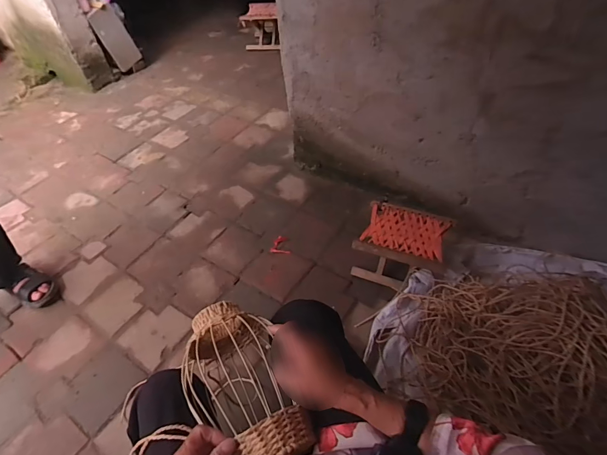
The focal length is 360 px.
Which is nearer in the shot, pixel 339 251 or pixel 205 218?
pixel 339 251

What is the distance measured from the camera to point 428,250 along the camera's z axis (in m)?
1.113

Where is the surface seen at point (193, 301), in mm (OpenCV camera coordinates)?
(-395, 266, 1273)

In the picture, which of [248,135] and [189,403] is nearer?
[189,403]

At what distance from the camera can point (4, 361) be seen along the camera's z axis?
1.167 m

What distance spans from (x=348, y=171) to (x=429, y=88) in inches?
22.02

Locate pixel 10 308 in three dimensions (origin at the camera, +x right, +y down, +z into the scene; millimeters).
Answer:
(-1079, 299, 1309)

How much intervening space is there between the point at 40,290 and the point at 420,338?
52.64 inches

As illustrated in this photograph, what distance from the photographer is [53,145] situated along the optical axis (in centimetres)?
209.7

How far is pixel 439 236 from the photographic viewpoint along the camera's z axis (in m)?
1.141

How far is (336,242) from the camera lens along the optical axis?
138.4 cm

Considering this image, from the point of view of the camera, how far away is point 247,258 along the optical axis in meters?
1.382

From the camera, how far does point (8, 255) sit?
4.139ft

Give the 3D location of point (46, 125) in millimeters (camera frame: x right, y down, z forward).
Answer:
(-1647, -656, 2283)

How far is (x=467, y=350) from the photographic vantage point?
96.3 centimetres

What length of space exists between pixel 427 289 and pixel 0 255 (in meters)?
1.454

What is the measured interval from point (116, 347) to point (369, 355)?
81.5cm

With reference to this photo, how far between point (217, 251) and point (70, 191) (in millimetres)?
941

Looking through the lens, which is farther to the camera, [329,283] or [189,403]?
[329,283]

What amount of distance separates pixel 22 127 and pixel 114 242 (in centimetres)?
146.5

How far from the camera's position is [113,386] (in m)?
1.067

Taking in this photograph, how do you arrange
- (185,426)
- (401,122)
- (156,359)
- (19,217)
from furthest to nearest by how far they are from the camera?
1. (19,217)
2. (401,122)
3. (156,359)
4. (185,426)

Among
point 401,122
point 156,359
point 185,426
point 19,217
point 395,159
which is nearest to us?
point 185,426
